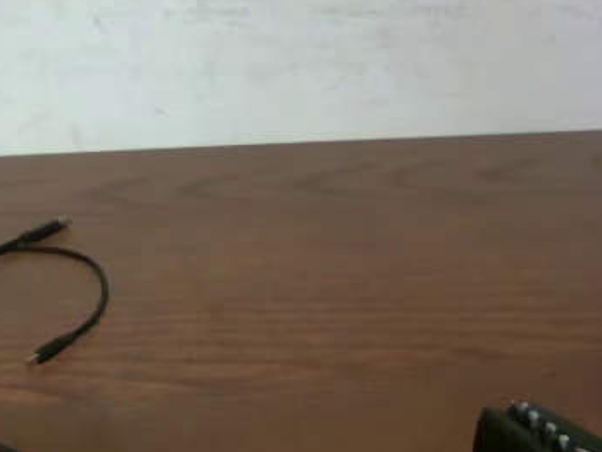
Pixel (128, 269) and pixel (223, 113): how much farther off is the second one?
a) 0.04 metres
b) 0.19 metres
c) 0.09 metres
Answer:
b
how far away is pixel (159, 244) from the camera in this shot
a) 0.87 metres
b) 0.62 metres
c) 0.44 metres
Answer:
c
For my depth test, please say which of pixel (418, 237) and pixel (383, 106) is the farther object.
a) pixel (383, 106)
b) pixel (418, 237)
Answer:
a
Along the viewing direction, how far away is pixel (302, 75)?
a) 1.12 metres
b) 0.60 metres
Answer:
b
